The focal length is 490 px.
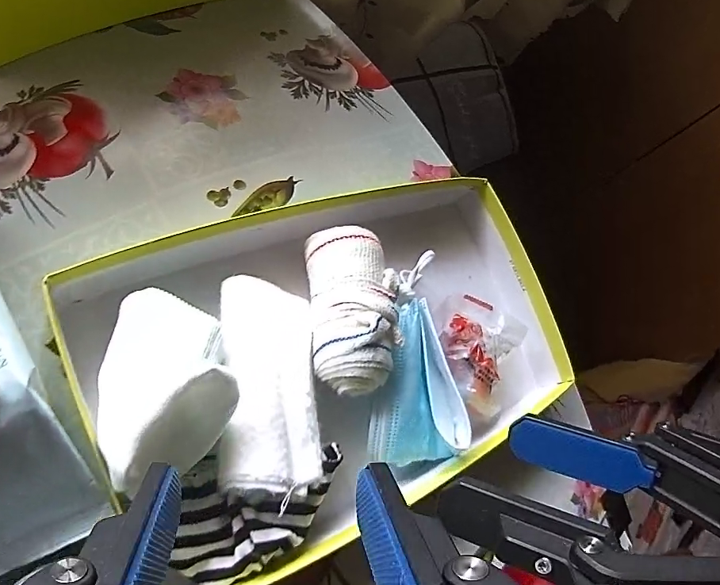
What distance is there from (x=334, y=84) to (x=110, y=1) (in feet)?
0.571

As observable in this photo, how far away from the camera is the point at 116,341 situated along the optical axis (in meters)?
0.180

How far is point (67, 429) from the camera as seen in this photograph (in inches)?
6.61

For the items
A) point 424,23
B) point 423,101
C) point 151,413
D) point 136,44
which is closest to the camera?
point 151,413

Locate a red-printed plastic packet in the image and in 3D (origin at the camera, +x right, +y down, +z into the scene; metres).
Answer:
[479, 348], at (0.069, 0.030, 0.273)

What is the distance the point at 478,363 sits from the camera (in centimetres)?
26.8

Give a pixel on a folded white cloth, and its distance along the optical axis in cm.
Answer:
[277, 384], 20.0 cm

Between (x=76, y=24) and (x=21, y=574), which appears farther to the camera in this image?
(x=76, y=24)

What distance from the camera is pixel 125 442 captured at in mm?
140

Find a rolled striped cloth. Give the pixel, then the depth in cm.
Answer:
(350,305), 22.1 cm

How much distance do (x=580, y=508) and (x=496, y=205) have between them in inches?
9.13

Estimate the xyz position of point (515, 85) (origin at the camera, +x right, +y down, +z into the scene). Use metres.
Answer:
(0.316, -0.405, 0.863)

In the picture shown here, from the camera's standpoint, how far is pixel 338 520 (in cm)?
22.3

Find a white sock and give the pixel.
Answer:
[164, 391]

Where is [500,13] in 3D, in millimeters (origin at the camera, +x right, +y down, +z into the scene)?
(266, -488, 731)

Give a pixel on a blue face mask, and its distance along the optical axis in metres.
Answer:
(412, 375), 0.244 metres

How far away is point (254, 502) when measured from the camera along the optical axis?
18.7 centimetres

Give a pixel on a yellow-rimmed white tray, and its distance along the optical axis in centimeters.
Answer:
(521,269), 32.7 centimeters

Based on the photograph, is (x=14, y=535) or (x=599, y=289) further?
(x=599, y=289)

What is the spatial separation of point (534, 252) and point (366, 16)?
71.7cm

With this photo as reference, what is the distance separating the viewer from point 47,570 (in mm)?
62

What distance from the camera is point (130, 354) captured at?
0.535 feet

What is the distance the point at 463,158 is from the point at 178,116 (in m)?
0.517
